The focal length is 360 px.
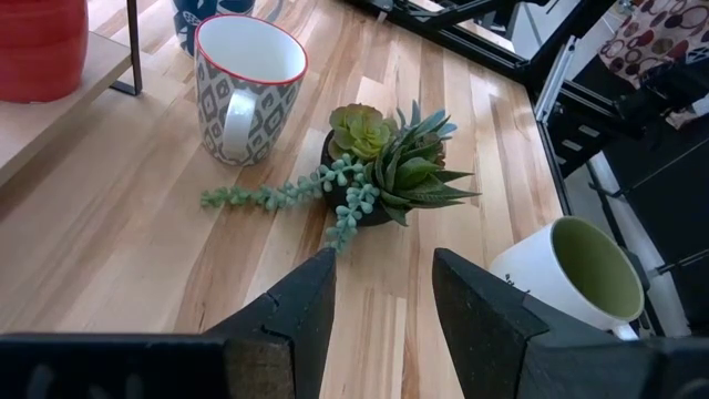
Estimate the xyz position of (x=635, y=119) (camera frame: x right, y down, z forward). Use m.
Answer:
(0.560, -0.168, 0.713)

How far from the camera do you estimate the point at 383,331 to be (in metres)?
0.291

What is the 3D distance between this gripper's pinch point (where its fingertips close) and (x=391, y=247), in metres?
0.237

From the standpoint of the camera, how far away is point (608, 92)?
241.8cm

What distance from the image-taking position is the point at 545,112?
0.629 meters

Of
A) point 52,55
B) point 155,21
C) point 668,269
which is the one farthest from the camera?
point 668,269

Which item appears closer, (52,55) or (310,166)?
(52,55)

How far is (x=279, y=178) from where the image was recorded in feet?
1.125

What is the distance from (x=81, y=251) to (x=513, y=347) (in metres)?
0.282

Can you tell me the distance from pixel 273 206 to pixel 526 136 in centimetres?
44.9

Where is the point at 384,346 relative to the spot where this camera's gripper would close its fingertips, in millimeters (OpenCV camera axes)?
(12, 95, 175)

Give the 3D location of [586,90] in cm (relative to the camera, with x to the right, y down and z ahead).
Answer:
(48.2, -23.6, 74.5)

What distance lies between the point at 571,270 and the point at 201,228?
34.6 centimetres

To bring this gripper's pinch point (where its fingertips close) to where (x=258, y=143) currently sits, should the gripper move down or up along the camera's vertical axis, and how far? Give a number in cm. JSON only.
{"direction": "up", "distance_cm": 6.9}

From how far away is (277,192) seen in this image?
0.321 m

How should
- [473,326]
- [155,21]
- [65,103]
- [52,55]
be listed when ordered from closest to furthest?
[473,326] < [52,55] < [65,103] < [155,21]

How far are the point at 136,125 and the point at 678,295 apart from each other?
104.49 inches

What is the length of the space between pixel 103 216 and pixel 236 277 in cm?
10.7

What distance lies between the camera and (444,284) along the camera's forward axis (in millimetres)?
94

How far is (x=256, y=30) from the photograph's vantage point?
0.297 m

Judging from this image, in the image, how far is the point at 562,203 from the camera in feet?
1.639

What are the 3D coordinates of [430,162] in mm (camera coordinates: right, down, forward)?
(53, -29, 261)

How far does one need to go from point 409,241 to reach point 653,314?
7.186 ft

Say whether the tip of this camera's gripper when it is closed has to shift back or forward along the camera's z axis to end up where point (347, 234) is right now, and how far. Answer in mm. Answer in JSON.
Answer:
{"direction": "forward", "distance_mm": 181}

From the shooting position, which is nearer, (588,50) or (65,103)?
(65,103)

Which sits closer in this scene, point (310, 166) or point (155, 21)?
point (310, 166)

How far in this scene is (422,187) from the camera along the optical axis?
0.269 metres
